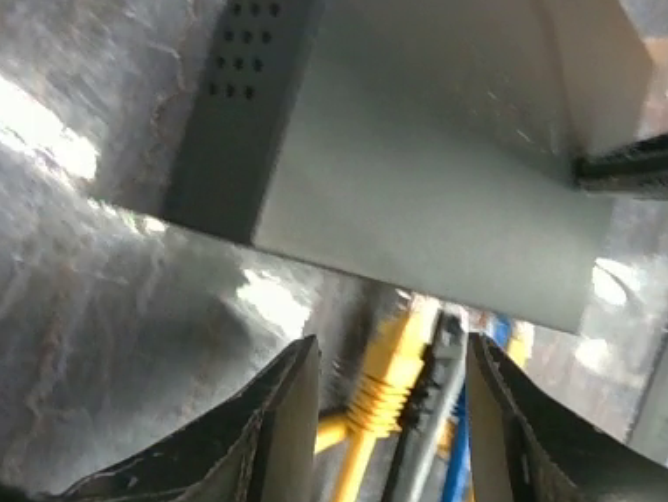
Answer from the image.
sensor-to-pixel (355, 56) distance: 12.1 cm
pixel (621, 235) depth (from camera): 31.7 cm
pixel (306, 375) distance to camera: 12.4 cm
